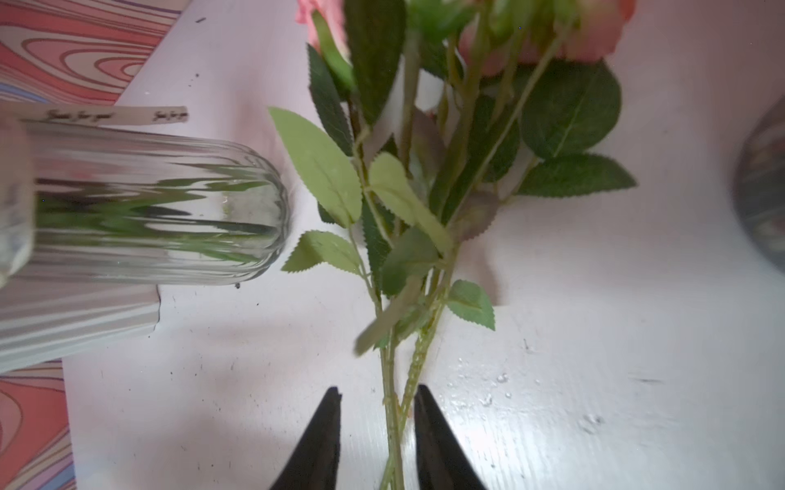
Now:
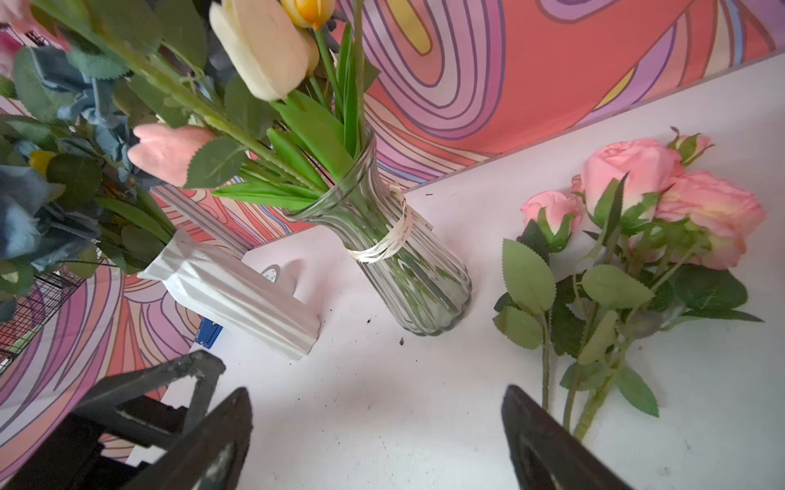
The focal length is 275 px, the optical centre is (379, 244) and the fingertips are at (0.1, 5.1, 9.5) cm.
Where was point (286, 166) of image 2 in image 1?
out of view
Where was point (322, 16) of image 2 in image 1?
out of view
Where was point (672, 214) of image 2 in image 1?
out of view
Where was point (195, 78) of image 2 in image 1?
out of view
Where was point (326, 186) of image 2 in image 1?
out of view
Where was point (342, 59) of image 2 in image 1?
out of view
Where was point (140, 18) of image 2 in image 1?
out of view
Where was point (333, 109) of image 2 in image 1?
out of view
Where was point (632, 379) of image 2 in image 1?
[464, 291]
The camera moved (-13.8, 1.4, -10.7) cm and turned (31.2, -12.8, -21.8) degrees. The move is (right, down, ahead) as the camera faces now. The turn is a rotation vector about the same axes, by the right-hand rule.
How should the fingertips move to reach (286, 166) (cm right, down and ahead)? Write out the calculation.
In image 1: out of view, so can't triangulate
Depth by eye ≈ 19.2 cm
Right of the camera ≈ -6.5 cm
Down from the camera ≈ -5.1 cm
Offset = (right, down, depth) − fingertips = (-6.5, -5.1, 19.2) − (0.1, 5.1, 9.5) = (-6.6, -10.2, 9.7) cm
If I closed now, would that point be between the fingertips? no
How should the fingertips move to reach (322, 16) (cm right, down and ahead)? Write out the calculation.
In image 1: out of view, so can't triangulate
Depth by eye ≈ 17.4 cm
Right of the camera ≈ -3.5 cm
Down from the camera ≈ -13.5 cm
Offset = (right, down, depth) − fingertips = (-3.5, -13.5, 17.4) − (0.1, 5.1, 9.5) = (-3.6, -18.6, 7.9) cm
If I closed now, would that point be between the fingertips? no
